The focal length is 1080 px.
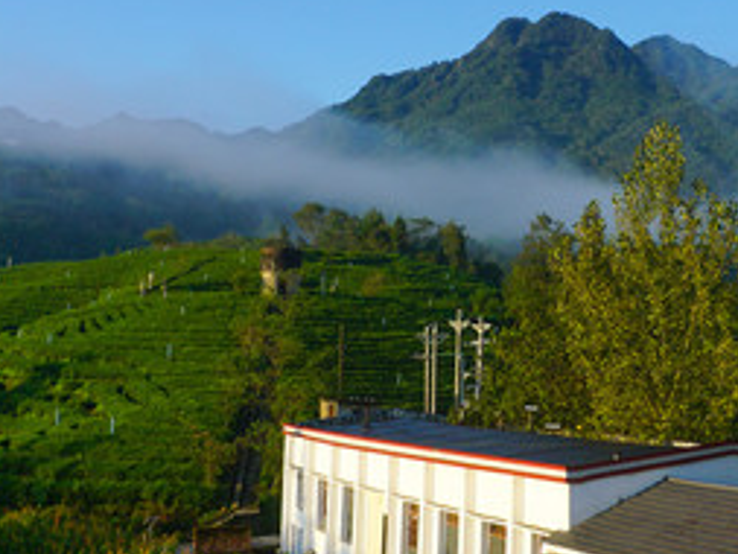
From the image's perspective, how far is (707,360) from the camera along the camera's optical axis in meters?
35.9

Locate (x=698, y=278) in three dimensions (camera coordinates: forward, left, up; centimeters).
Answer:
(3556, -1114, -10)

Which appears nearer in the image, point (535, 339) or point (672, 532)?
point (672, 532)

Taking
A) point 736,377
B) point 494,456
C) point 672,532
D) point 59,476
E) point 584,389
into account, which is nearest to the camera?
point 672,532

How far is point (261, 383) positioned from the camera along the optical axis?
74.9 meters

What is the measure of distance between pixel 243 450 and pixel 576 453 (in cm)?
3913

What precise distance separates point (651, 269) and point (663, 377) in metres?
3.80

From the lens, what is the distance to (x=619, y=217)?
38.3 m

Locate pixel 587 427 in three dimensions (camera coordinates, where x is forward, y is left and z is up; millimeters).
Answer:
(44942, -9163, -6265)

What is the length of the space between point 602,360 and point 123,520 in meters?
23.0

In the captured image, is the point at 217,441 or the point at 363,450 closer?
the point at 363,450

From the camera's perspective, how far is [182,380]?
81.1m

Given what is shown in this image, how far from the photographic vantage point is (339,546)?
128ft

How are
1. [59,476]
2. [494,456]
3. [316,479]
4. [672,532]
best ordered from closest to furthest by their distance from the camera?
[672,532] < [494,456] < [316,479] < [59,476]

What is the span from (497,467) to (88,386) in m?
56.7

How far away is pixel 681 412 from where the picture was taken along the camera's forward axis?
3587cm

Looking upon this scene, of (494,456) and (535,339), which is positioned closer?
(494,456)

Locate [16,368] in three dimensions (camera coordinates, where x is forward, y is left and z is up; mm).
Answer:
(84941, 25204, -6439)

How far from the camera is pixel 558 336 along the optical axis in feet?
185

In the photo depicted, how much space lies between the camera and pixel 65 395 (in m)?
79.2

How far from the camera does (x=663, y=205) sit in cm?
3722

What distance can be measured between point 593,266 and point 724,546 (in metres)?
19.5

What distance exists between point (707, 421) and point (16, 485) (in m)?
40.2
